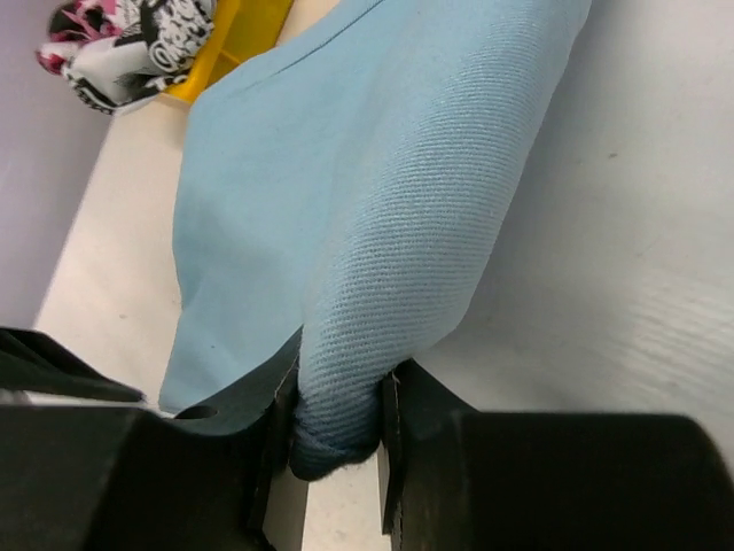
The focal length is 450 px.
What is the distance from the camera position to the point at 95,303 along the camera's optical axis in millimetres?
559

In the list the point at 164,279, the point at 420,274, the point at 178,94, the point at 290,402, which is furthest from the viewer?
the point at 164,279

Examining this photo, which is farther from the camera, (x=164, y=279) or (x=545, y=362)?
(x=164, y=279)

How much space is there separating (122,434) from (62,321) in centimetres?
72.1

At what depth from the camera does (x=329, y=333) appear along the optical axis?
10.1cm

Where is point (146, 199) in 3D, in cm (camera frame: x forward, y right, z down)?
(52.3, -25.9, -9.7)

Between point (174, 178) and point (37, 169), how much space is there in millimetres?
308

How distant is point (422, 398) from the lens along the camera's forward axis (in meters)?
0.08

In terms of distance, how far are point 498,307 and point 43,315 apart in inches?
28.73

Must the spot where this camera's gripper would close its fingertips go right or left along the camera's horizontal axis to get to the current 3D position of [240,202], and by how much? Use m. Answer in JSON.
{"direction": "left", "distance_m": 0.079}

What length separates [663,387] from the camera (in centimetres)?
17.9

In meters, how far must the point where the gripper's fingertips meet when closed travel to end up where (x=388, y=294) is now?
0.05

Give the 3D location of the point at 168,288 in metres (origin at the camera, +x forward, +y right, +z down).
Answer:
(0.449, -0.200, 0.006)

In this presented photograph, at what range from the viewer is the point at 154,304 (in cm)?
46.0

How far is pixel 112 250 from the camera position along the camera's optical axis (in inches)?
21.93

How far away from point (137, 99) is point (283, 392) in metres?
0.41

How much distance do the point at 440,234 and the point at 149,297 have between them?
0.44 m

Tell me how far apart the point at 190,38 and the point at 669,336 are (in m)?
0.37

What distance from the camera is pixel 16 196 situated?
0.64 metres

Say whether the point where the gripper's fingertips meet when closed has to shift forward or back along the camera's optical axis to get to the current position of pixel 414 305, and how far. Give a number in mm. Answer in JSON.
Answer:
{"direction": "back", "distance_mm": 45}

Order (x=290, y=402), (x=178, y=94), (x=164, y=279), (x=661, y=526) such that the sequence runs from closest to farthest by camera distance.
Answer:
(x=661, y=526), (x=290, y=402), (x=178, y=94), (x=164, y=279)

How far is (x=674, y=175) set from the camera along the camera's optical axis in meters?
0.19

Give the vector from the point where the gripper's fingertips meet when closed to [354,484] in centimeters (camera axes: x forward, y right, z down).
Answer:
(11.4, -0.1, 10.3)

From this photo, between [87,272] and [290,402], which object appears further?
[87,272]

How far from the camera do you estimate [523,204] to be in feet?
0.76

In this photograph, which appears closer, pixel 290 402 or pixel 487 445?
pixel 487 445

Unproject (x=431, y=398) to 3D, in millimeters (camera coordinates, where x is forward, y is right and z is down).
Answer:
(84, 12, 22)
